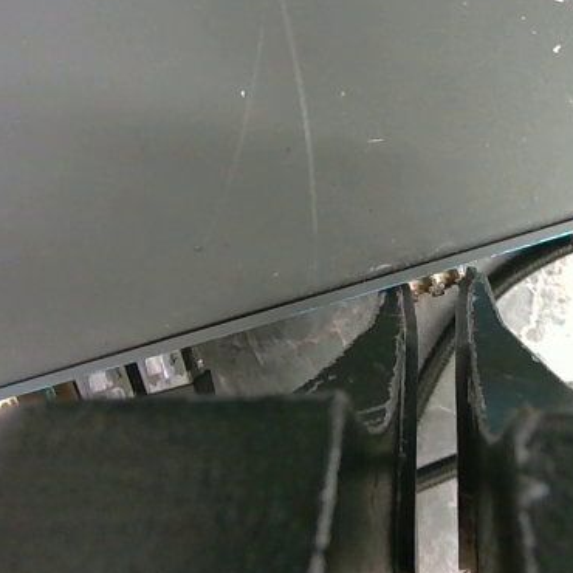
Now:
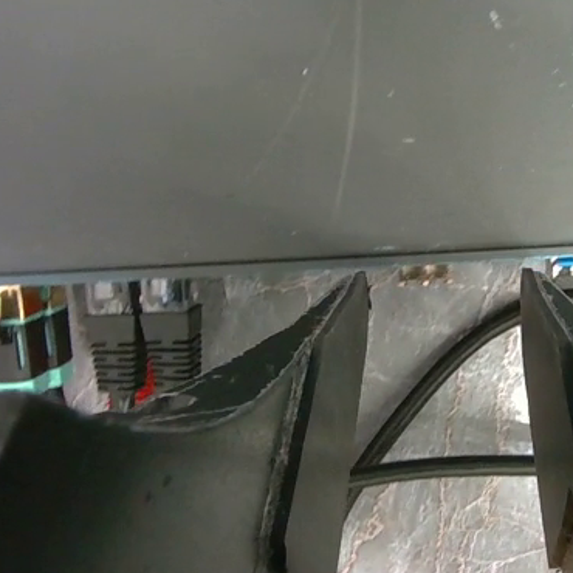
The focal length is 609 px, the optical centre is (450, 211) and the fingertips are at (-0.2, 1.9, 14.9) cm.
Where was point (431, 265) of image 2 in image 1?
[440, 273]
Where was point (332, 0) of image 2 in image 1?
[251, 5]
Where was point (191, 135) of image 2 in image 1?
[139, 193]
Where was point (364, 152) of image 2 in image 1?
[330, 165]
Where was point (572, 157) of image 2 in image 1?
[567, 112]
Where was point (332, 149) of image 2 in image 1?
[294, 171]
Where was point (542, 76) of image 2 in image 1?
[510, 28]
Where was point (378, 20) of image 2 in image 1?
[308, 14]
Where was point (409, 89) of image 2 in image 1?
[362, 82]
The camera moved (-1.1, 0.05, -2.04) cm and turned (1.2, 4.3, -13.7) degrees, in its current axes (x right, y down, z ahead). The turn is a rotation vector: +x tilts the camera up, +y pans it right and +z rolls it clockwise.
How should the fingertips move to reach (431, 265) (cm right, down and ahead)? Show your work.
Same point in image 1: (440, 273)
Lens distortion: small
With the camera's turn undone = (440, 273) rotated by (-1.2, -4.3, 13.7) degrees = (378, 277)
Disparity in x = 378 - 431 = -53 px
Pixels from centre = 378 - 450 = -72 px
Depth = (focal length * move right - pixels from centre * move ahead) / disparity = (609 * (-1.1) - (-72) * (-2.04)) / (-53) = (-669.9 - 146.88) / (-53) = -816.78 / (-53) = 15.4 cm
Right of the camera = (x - centre x) * depth / focal length = (431 - 450) * 15.4 / 609 = -0.5 cm
Down from the camera = (y - centre y) * depth / focal length = (265 - 211) * 15.4 / 609 = 1.4 cm
Offset = (right, down, depth) - fingertips = (-0.5, 1.4, 15.4) - (-0.2, 1.9, 14.9) = (-0.3, -0.5, 0.5) cm
Between the fingers? maybe
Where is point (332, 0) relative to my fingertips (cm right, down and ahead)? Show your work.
Same point in image 1: (251, 5)
Lens distortion: small
With the camera's turn undone = (251, 5) rotated by (-1.2, -4.3, 13.7) degrees = (256, -33)
Disparity in x = 256 - 332 = -76 px
Pixels from centre = 256 - 450 = -194 px
Depth = (focal length * move right - pixels from centre * move ahead) / disparity = (609 * (-1.1) - (-194) * (-2.04)) / (-76) = (-669.9 - 395.76) / (-76) = -1065.66 / (-76) = 14.0 cm
Right of the camera = (x - centre x) * depth / focal length = (332 - 450) * 14.0 / 609 = -2.7 cm
Down from the camera = (y - centre y) * depth / focal length = (0 - 211) * 14.0 / 609 = -4.9 cm
Offset = (right, down, depth) - fingertips = (-2.7, -4.9, 14.0) - (-0.2, 1.9, 14.9) = (-2.5, -6.8, -0.9) cm
Between the fingers? no
